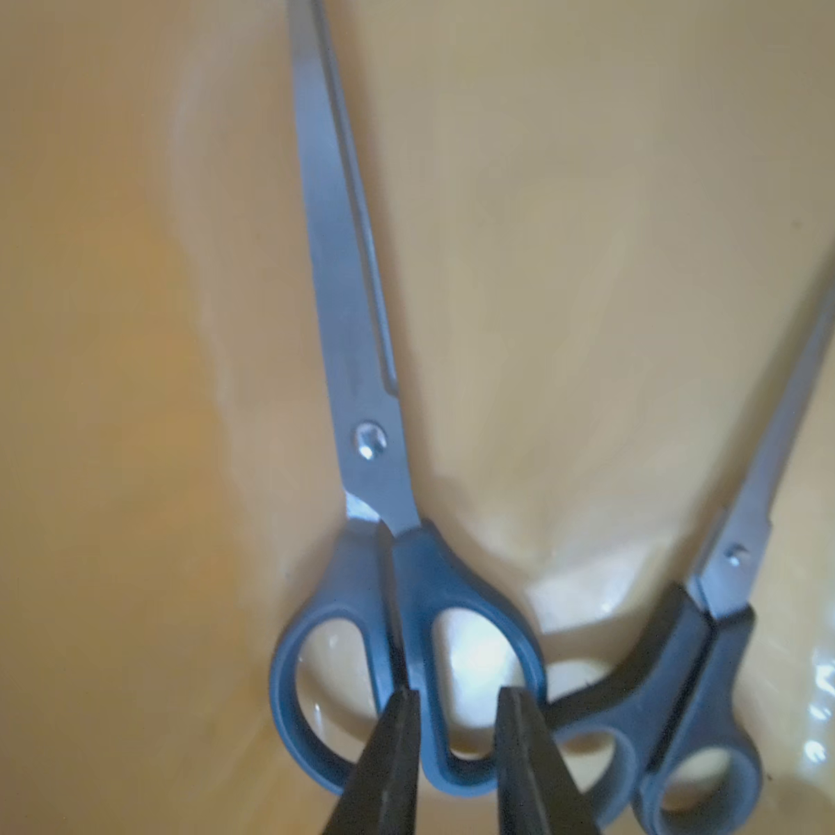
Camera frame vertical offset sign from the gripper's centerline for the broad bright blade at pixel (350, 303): Up.
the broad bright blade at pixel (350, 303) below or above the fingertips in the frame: Above.
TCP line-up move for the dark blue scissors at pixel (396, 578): Left 1.7 cm and up 0.7 cm.
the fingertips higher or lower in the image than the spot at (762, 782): Higher.
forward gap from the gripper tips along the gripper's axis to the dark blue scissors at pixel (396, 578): 2.4 cm.
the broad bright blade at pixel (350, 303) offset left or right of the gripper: Left 2.4 cm.
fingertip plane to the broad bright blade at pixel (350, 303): 3.5 cm.
